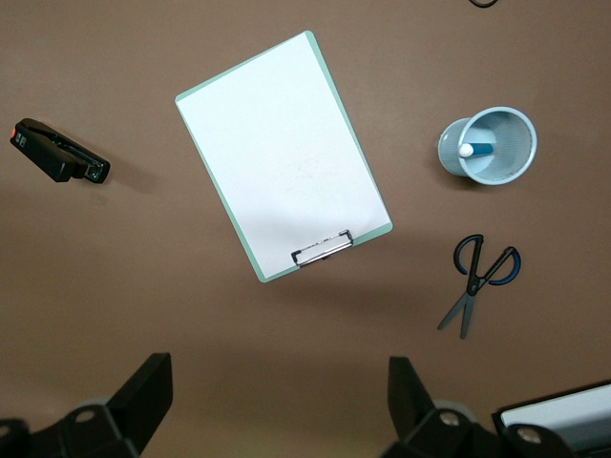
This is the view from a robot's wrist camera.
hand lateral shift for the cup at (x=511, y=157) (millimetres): right: 274
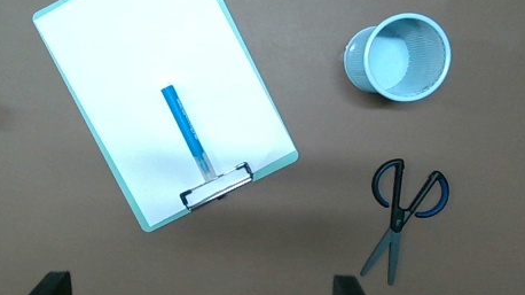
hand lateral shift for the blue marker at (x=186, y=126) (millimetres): left: 46
